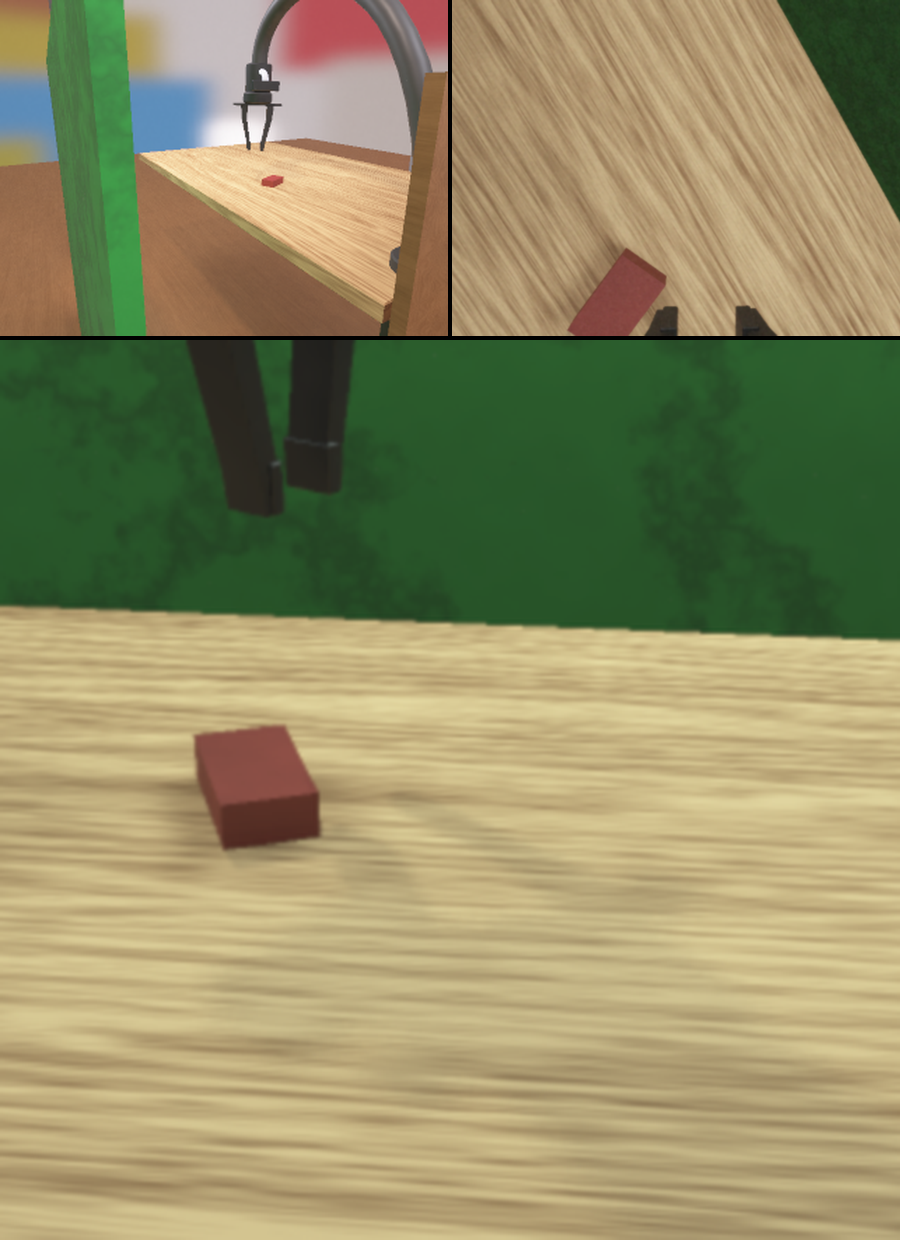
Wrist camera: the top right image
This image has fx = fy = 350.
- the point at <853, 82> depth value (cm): 78.1
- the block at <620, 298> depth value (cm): 24.8
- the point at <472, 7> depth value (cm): 25.5
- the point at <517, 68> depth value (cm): 25.8
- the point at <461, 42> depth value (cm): 25.7
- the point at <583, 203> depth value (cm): 26.3
